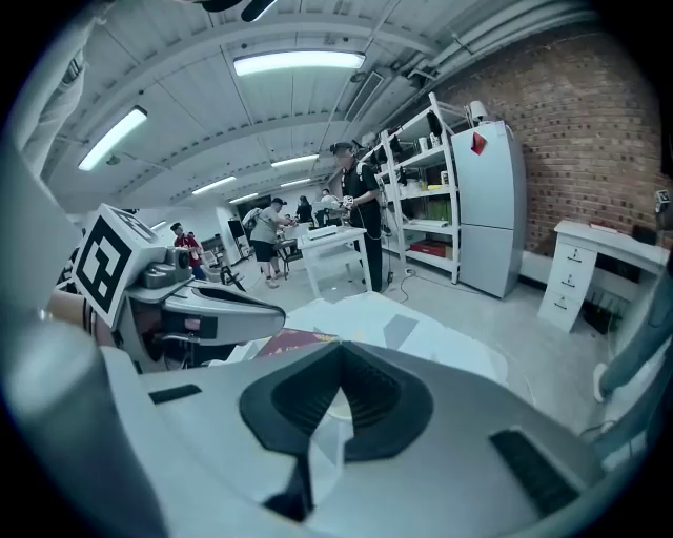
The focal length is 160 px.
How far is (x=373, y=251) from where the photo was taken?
1.604 meters

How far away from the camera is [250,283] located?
3.171 m

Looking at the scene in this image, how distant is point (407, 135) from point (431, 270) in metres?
1.851

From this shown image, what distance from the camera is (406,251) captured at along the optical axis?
94.00 inches

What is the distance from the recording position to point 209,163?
103.16 inches

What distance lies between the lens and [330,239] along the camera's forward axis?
1.318 m

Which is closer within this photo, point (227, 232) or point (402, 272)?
point (402, 272)

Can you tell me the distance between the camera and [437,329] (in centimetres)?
28.8

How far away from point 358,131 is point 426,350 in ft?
14.874

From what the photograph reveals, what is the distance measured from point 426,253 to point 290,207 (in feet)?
15.904

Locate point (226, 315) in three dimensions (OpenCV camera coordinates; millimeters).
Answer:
(-92, 41, 106)

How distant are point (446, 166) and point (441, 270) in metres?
1.424

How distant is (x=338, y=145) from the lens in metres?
1.335

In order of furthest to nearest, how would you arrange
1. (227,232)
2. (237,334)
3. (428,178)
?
(227,232) → (428,178) → (237,334)

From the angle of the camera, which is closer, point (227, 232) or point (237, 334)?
point (237, 334)

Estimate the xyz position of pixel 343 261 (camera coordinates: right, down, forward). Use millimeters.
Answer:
(10, -32, 1439)

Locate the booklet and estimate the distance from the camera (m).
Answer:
[291, 342], 0.294 m

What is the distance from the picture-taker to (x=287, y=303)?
6.884 feet
